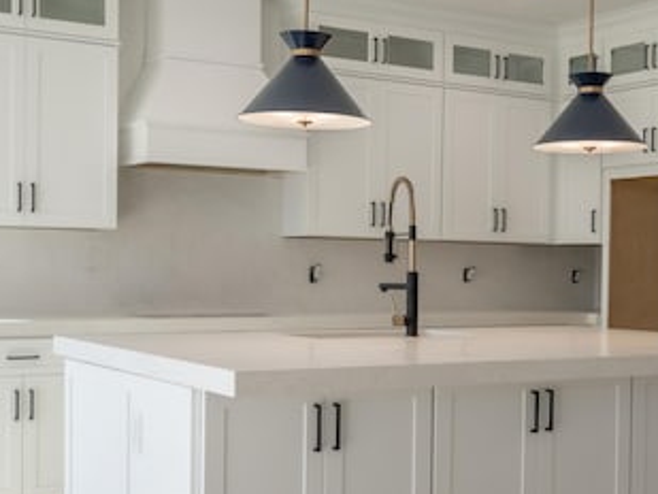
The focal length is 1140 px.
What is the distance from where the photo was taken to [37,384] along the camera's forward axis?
199 inches

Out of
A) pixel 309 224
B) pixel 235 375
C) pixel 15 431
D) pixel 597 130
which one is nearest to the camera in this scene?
pixel 235 375

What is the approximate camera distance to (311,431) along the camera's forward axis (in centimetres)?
311

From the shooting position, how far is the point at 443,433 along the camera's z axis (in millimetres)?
3321

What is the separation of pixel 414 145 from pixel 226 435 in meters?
3.58

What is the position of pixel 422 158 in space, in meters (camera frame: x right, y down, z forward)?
(0.53, -0.49, 6.36)

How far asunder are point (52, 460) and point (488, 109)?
3160mm

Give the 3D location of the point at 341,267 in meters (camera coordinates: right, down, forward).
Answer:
(0.07, 0.12, 6.49)

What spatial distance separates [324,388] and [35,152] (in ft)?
9.49

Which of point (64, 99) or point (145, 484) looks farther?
point (64, 99)

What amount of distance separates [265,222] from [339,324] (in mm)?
788

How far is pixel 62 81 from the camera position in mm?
5366

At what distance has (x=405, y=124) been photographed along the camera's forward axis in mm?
6289

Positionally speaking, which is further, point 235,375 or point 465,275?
point 465,275

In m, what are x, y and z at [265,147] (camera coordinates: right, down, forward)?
(-0.32, -0.49, 5.73)

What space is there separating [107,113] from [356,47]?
1.44 metres

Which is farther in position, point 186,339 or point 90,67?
point 90,67

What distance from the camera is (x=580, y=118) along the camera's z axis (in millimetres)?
4094

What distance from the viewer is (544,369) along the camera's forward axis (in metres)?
3.26

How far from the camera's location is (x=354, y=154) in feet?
20.1

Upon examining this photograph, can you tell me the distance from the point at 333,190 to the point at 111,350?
2.82 metres

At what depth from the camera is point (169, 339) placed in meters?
3.76

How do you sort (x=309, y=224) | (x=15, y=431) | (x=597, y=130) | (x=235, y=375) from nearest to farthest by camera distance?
(x=235, y=375)
(x=597, y=130)
(x=15, y=431)
(x=309, y=224)
